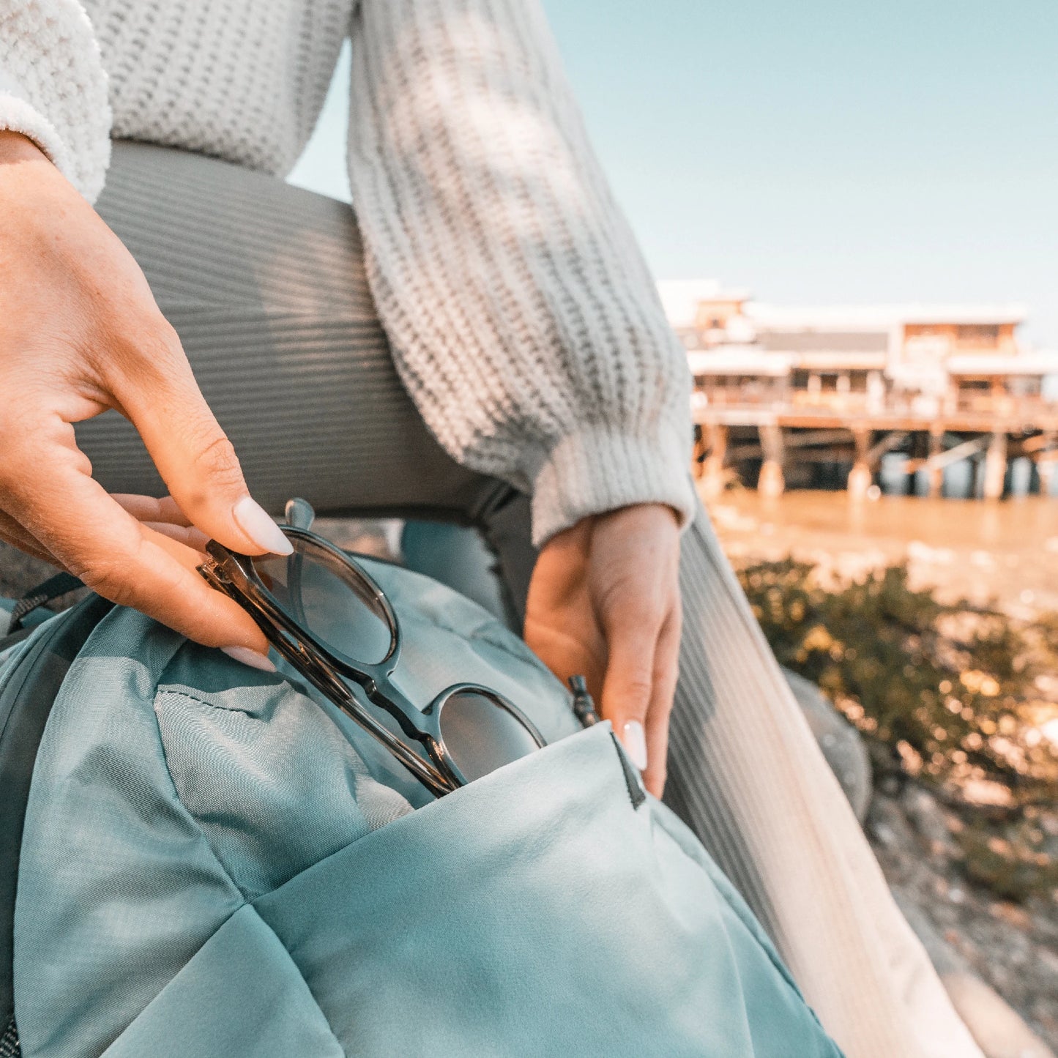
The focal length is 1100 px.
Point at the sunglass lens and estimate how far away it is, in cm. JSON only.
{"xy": [328, 601], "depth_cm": 34.3}
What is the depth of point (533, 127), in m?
0.486
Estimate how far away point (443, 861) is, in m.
0.282
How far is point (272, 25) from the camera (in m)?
0.485
